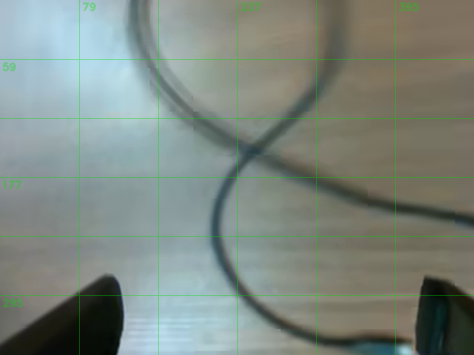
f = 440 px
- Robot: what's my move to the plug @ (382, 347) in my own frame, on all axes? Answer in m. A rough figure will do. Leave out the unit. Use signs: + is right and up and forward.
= 0.06, -0.14, 0.11
